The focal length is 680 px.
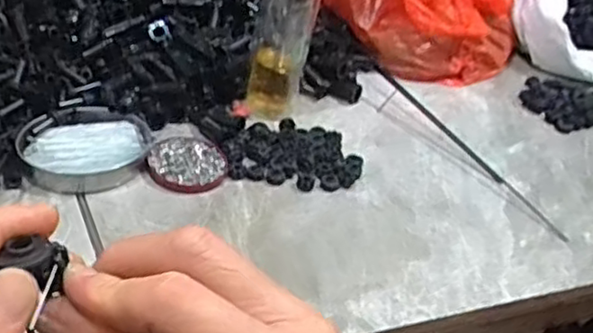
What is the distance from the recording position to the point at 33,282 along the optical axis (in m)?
0.201

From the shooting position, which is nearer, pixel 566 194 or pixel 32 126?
pixel 32 126

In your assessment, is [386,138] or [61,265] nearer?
[61,265]

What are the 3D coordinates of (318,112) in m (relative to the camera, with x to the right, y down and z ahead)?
(0.022, -0.064, 0.846)

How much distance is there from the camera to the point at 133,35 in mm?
806

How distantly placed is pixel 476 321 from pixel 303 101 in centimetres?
36.0

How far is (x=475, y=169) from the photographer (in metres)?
0.789

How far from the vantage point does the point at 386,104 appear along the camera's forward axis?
0.884 metres

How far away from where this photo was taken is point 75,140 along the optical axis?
67.1 centimetres

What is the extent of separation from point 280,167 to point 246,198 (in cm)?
5.6

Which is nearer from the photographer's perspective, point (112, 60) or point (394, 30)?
point (112, 60)

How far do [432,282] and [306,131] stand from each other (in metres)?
0.233

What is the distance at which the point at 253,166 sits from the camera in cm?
71.1

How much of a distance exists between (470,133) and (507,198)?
115 mm

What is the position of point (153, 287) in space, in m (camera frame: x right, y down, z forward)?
(-0.043, 0.036, 0.197)

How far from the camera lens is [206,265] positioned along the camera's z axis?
0.676ft

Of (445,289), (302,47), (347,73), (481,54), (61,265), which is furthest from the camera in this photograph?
(481,54)

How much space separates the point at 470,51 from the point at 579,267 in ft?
1.168

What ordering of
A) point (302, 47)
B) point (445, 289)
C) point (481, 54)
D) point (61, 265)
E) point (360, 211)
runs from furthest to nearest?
point (481, 54) → point (302, 47) → point (360, 211) → point (445, 289) → point (61, 265)

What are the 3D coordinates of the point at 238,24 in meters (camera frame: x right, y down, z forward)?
(-0.080, -0.183, 0.907)

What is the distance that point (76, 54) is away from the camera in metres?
0.734

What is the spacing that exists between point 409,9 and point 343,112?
0.179 m

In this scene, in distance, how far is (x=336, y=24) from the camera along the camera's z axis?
93.7 centimetres
